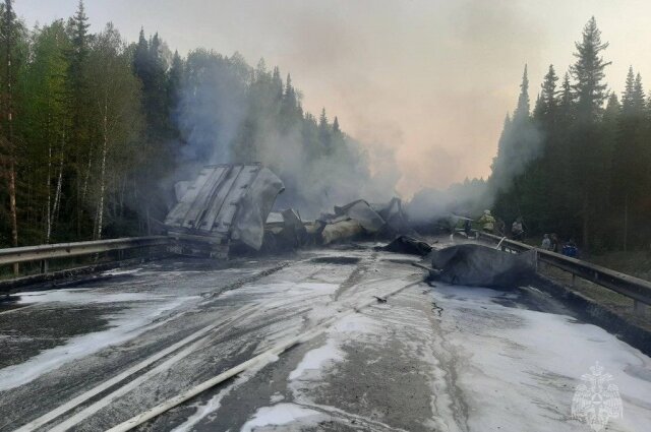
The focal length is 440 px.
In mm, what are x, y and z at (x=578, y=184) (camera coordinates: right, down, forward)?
(20532, -2561, 35688)

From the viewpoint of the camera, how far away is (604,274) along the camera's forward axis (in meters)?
7.01

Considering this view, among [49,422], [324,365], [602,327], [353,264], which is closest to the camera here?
[49,422]

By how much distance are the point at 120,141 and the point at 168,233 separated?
13708 mm

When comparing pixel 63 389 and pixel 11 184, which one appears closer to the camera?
pixel 63 389

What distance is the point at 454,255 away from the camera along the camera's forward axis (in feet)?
31.4

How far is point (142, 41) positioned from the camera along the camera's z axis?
1772 inches

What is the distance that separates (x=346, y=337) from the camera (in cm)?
482

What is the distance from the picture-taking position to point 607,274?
6.88 metres

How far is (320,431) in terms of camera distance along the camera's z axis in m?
2.67

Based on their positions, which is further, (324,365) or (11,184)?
(11,184)

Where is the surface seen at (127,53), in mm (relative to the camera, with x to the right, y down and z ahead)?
(-17928, -14748, 39812)

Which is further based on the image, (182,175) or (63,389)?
(182,175)

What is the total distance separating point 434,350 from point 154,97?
121 feet

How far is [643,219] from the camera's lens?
110ft

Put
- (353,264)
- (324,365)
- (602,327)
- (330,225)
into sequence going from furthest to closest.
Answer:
1. (330,225)
2. (353,264)
3. (602,327)
4. (324,365)

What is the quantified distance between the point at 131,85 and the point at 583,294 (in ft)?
86.6

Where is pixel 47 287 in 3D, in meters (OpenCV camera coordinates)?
(-4.92, 1.26, 7.77)

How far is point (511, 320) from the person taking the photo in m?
6.14

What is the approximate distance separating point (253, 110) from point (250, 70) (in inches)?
399

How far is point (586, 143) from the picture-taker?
35531 millimetres

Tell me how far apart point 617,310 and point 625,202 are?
33.8 m

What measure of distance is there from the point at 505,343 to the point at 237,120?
38.4 metres
